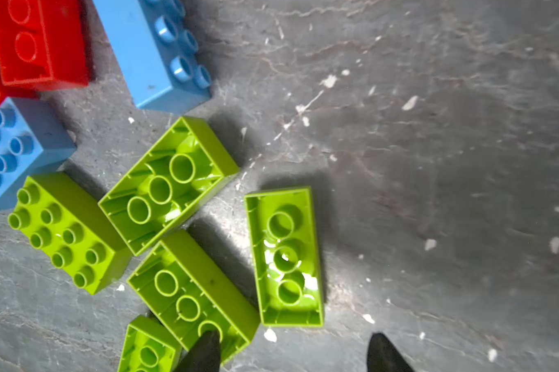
> Figure out the length of the on-edge lime brick at x=280, y=210. Measure in millimetres. Tell me briefly.
I'd say 65 millimetres.
> Could you check which is nearer to the camera, the blue brick at x=140, y=11 or the lime green studded plastic brick at x=67, y=227? Tell me briefly.
The blue brick sits closer.
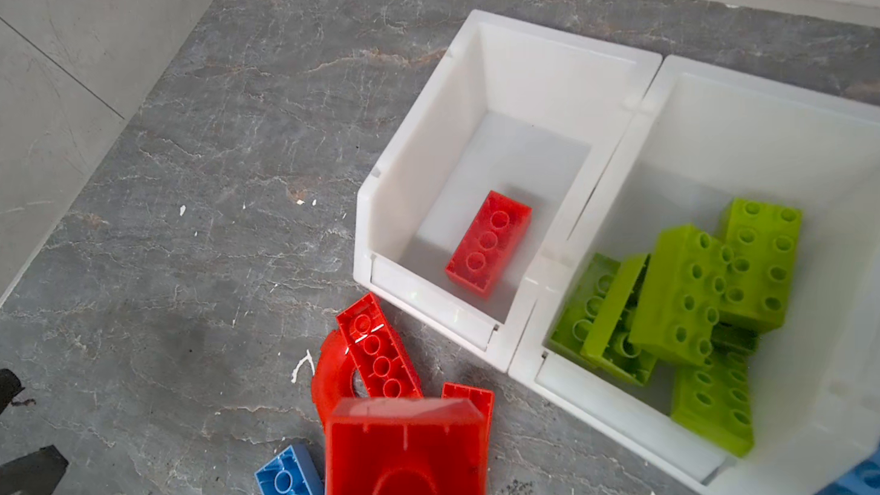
> Figure out the length of the studs-up red brick at x=491, y=239. Measure in millimetres. Tell me briefly.
I'd say 67 millimetres.
